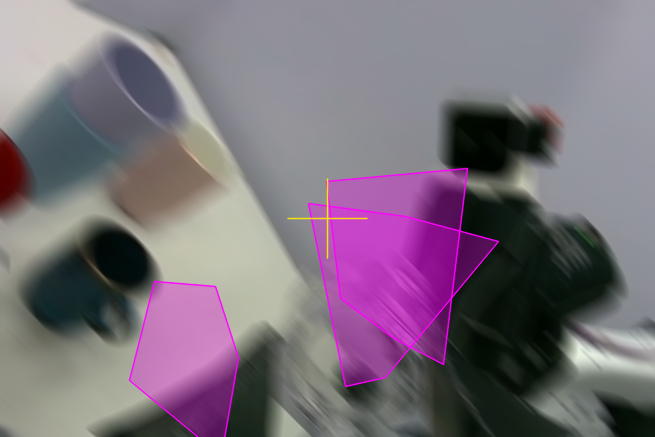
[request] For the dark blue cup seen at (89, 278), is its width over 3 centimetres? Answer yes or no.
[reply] Yes.
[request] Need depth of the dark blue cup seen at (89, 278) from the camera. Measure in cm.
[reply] ~33.6 centimetres.
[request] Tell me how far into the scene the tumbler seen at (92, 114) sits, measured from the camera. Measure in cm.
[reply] ~35.3 centimetres.
